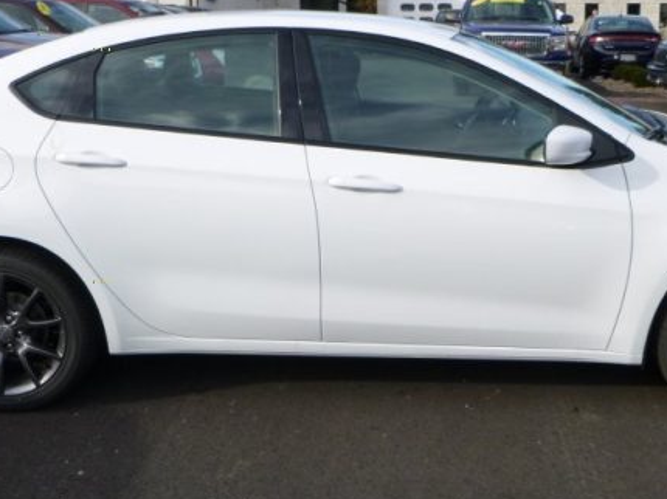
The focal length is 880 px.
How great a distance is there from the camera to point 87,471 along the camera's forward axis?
3.40 metres

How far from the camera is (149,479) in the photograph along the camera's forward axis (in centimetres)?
334

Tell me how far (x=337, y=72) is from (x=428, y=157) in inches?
21.1

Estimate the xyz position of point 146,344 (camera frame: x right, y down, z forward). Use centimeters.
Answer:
(-78, 40, 380)

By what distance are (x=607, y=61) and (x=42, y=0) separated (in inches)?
488

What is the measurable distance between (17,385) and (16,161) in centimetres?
96

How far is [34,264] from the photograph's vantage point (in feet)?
12.1

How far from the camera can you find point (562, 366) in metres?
4.20

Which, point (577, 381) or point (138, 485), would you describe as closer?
point (138, 485)

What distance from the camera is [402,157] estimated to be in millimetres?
3482

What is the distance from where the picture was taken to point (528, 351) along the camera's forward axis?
3.61 meters

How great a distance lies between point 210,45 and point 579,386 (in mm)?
2213

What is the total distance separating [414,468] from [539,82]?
5.30ft

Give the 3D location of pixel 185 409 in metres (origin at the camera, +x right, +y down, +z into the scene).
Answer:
(-0.63, 0.68, 3.88)

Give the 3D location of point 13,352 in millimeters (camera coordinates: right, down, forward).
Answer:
(-1325, 424, 3825)

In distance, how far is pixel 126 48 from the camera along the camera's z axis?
376 cm

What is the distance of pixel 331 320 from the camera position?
3632mm

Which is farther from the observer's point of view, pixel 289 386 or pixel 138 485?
pixel 289 386

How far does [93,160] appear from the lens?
11.8 feet

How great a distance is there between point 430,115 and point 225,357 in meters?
1.66
